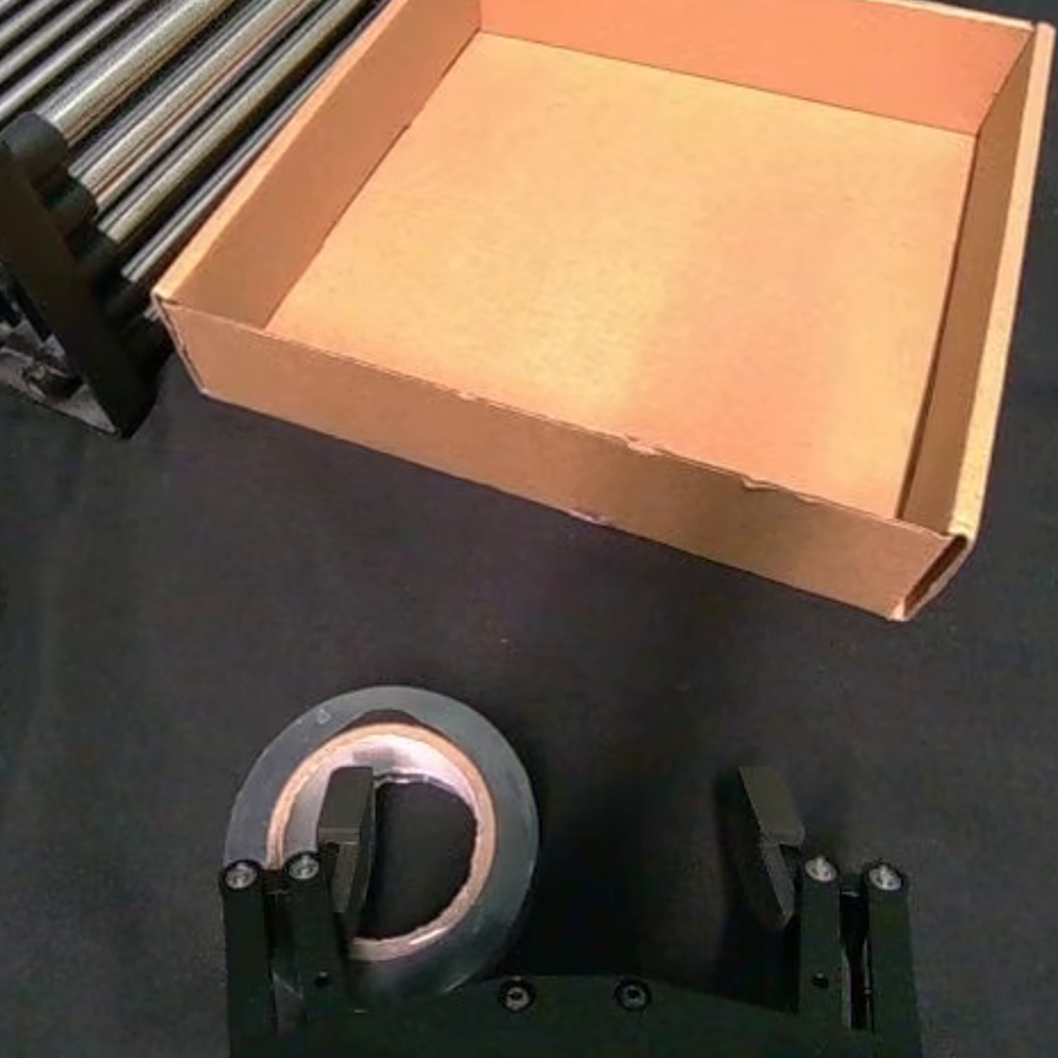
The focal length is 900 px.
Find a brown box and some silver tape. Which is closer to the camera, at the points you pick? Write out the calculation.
Brown box: at (642, 249), depth ≈ 28.3 cm
Silver tape: at (440, 745), depth ≈ 18.9 cm
Comparison: 18.9 < 28.3
Closer: silver tape
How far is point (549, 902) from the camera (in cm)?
18.5
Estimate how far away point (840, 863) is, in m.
0.187
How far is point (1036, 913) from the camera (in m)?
0.181
